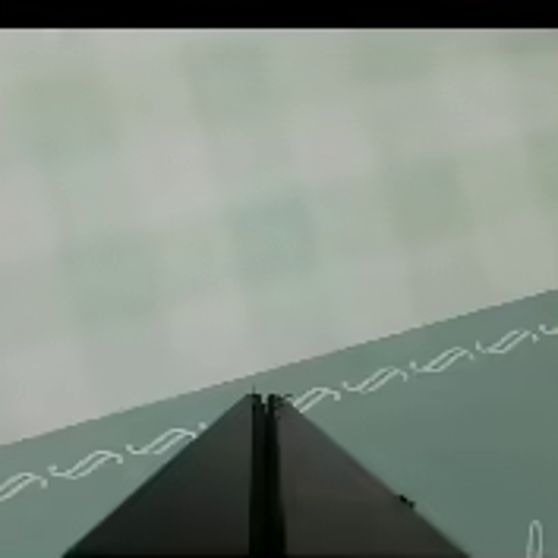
- In three-dimensional space, how far apart are point 518,335 and point 115,247? A rough figure will do. Tell me briefly.
- Around 8in, point to point.
- What depth does the camera see point 502,326 at? A rough figure will do. Tell me briefly.
- The camera is 15in from point 502,326.
- Distance of point 115,247 from camera < 33in?
- Yes.
- How far off is point 474,528 from whoever took this picture? A rough figure will do. Tell me briefly.
- About 14in from the camera.
- Estimate how far from the lens point 528,430 is. A rough figure will do. Tell me briefly.
- Looks like 15in.
- How far away does point 518,335 sit from the point where this was shot? A rough figure will do. Tell me briefly.
- Somewhere near 15in.
